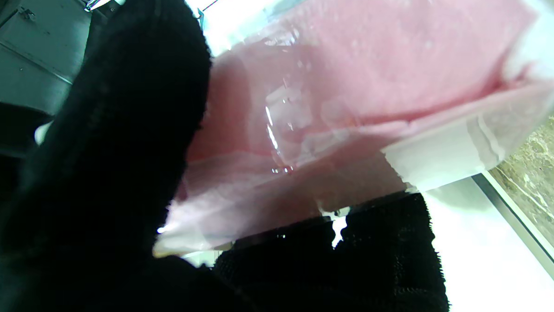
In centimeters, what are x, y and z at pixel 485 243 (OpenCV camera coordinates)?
(36.9, 15.4, 43.1)

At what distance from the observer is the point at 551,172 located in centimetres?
26.2

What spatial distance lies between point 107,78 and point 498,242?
585 millimetres

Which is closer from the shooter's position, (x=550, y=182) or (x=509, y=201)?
(x=550, y=182)

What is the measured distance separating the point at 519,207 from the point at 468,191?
117 millimetres

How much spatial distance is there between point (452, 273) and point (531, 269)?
0.368 feet

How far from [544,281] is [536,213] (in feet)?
0.470

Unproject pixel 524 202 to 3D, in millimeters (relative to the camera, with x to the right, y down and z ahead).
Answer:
(348, 65, 342)

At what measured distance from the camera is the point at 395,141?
7.8cm

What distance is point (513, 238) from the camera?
41.6cm

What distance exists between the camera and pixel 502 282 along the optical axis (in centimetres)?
39.7

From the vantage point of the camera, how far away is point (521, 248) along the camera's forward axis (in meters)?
0.405

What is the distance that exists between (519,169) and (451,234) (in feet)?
0.646

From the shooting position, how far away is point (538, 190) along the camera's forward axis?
11.80 inches

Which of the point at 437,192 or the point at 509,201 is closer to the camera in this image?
the point at 509,201

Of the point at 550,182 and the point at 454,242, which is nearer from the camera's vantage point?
the point at 550,182

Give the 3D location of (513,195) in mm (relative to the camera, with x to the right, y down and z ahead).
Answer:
(352, 59, 365)

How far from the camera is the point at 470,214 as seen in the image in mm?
463

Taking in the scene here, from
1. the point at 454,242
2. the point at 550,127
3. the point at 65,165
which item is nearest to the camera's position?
the point at 65,165

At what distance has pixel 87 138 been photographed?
5.4 cm

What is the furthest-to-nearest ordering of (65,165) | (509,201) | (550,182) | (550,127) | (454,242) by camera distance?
(454,242) → (509,201) → (550,182) → (550,127) → (65,165)

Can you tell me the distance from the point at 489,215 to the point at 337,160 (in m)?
0.530

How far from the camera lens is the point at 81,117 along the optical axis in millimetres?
54
